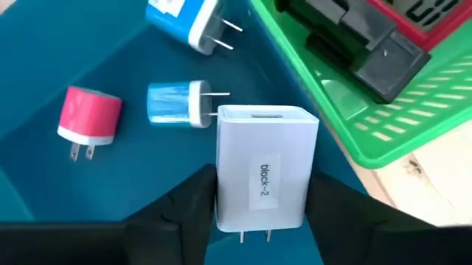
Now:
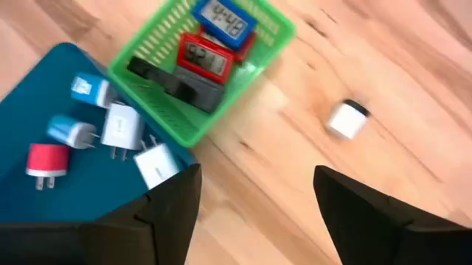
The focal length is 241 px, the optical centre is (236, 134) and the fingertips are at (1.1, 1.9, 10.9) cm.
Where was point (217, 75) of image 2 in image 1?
[416, 27]
